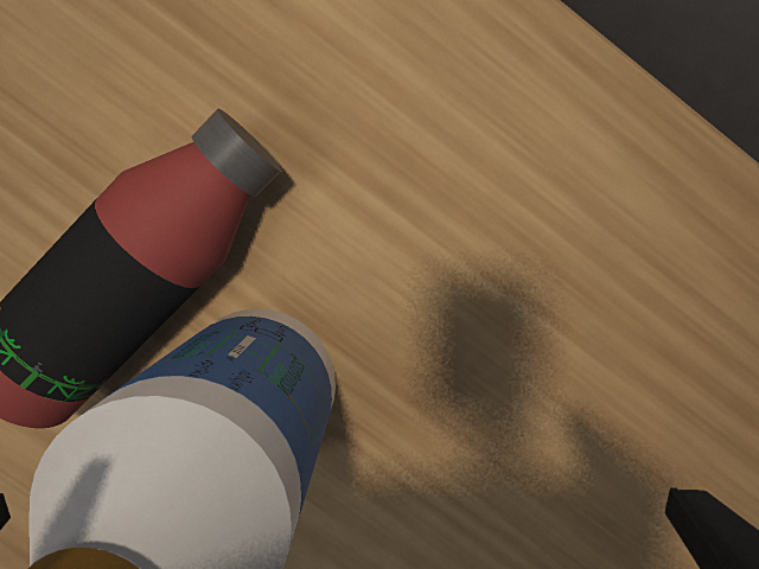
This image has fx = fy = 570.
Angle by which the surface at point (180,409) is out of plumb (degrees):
33
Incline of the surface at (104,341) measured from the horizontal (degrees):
43
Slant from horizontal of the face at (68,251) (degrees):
34
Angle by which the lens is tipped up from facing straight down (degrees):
9
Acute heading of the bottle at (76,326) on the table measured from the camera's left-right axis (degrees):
44
